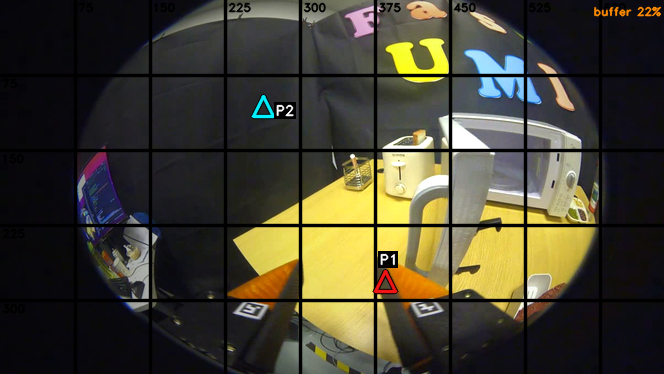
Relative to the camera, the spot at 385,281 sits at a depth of 4.0 inches.
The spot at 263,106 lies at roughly 29.6 inches from the camera.
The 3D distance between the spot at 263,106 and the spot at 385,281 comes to 35.9 inches.
